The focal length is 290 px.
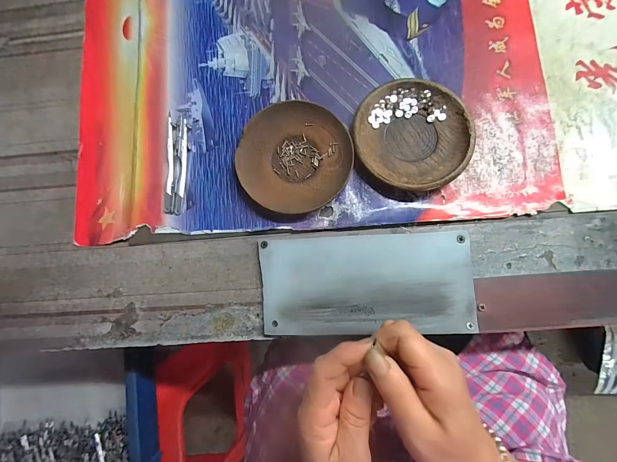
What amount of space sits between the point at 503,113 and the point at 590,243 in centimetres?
15.0

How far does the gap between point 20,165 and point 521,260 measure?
54.6 cm

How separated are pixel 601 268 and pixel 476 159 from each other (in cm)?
14.9

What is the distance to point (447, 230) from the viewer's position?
0.921ft

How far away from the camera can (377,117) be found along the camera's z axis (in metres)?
0.292

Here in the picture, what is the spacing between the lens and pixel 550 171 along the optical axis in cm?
27.8

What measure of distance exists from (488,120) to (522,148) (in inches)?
1.71

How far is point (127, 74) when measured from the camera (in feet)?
1.081

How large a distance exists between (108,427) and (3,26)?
1.822ft

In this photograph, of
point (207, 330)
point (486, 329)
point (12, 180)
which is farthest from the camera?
point (12, 180)

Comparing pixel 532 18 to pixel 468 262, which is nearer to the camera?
pixel 468 262

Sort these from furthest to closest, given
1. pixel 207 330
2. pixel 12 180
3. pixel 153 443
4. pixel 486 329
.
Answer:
pixel 153 443, pixel 12 180, pixel 207 330, pixel 486 329

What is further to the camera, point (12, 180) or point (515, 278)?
point (12, 180)

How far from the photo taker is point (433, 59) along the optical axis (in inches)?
12.01

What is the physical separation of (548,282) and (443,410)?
17.4 cm

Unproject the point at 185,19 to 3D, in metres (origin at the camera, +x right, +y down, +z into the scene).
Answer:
(-0.144, -0.247, 0.334)

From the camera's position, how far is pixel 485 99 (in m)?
0.295

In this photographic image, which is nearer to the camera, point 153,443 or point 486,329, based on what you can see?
point 486,329

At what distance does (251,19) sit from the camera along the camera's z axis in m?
0.329

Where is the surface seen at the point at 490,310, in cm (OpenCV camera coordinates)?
(16.9, 7.4, 26.6)

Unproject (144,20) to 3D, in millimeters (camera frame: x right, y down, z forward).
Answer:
(-193, -248, 337)

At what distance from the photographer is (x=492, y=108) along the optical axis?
0.961 ft

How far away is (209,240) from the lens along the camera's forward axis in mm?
300
